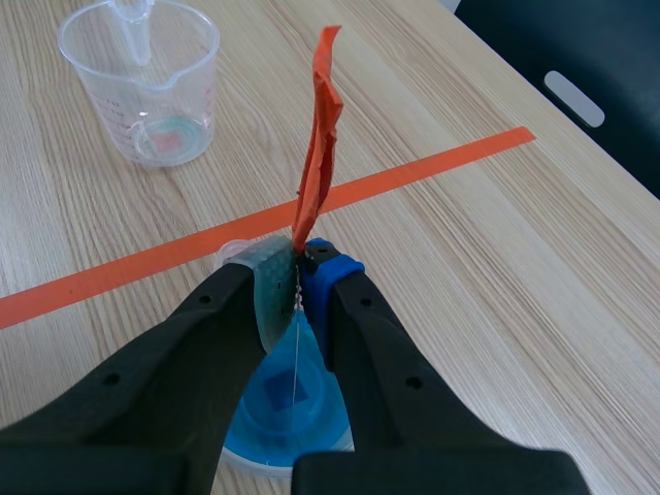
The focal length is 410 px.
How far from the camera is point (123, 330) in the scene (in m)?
0.239

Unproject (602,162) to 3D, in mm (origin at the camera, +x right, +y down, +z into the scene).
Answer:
(264, -82, 396)

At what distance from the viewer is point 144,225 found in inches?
10.93

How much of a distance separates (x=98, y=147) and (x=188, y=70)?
122 millimetres

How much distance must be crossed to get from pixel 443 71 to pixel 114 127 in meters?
0.329

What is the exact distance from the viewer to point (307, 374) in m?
0.231

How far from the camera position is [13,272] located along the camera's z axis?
24.6 cm

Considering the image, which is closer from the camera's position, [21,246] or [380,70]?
[21,246]

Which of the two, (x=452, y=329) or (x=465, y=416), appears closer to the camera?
(x=465, y=416)

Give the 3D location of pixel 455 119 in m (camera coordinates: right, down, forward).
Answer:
(0.116, -0.123, 0.393)

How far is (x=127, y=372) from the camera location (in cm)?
6.7

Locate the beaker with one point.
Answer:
(285, 413)

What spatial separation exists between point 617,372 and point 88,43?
0.418m

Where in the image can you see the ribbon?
(321, 135)

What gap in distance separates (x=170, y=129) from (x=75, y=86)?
13.6cm

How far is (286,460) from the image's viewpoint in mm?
198

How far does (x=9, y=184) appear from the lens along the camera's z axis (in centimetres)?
27.7

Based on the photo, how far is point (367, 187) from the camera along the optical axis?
12.93 inches

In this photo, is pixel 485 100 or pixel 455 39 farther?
pixel 455 39
